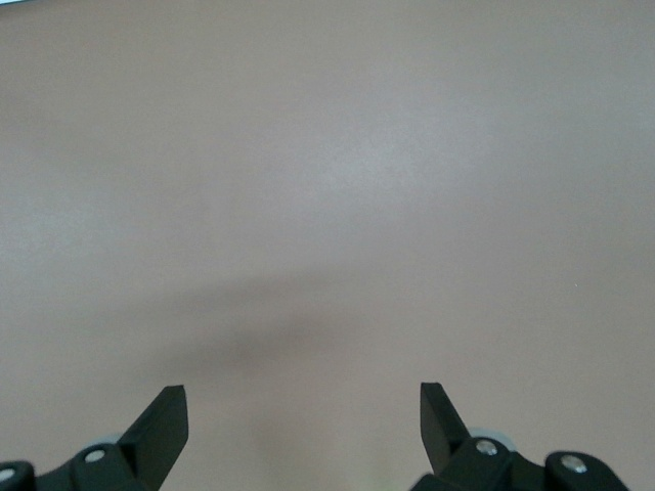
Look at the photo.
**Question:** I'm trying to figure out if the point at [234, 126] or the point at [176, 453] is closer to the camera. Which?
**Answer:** the point at [176, 453]

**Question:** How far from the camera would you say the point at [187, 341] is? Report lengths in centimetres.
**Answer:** 66.2 cm

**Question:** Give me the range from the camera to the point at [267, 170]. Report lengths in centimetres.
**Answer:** 63.8 cm

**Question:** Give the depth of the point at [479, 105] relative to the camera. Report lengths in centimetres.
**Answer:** 62.8 cm

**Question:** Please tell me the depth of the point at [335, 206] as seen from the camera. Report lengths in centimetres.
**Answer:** 64.2 cm

